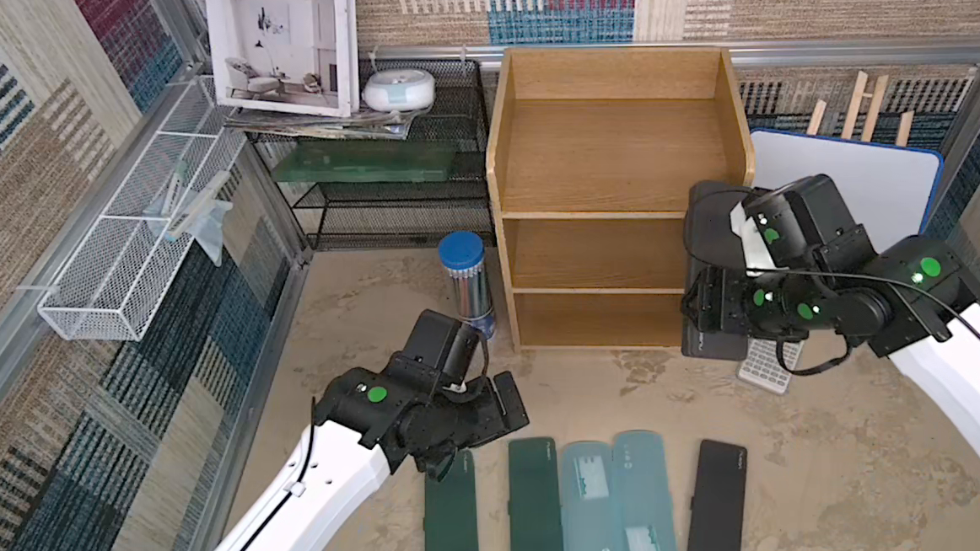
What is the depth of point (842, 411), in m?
0.995
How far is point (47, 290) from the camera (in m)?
0.646
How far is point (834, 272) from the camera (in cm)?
49.2
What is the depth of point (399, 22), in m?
0.928
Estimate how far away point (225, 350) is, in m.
1.025
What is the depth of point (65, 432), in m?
0.710
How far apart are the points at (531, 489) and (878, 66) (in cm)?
83.7
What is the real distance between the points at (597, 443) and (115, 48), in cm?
81.7
